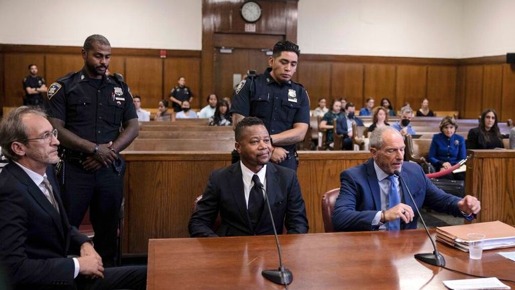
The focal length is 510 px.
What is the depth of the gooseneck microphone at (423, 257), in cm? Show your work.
Edge pixels: (394, 172), (441, 266)
Actual size across the view ≈ 41.3 cm
Apparent size = sqrt((441 - 394)^2 + (266 - 172)^2) = 105 px
Depth = focal length * actual size / apparent size = 510 * 41.3 / 105 = 200.6 cm
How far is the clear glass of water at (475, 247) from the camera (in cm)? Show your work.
Edge pixels: (475, 232), (475, 259)
Actual size across the view ≈ 11.2 cm
Apparent size = 259 - 232 = 27 px
Depth = focal length * actual size / apparent size = 510 * 11.2 / 27 = 211.6 cm
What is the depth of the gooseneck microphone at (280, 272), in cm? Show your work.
Edge pixels: (258, 183), (290, 283)
Actual size across the view ≈ 36.4 cm
Apparent size = sqrt((290 - 258)^2 + (283 - 183)^2) = 105 px
Depth = focal length * actual size / apparent size = 510 * 36.4 / 105 = 176.8 cm
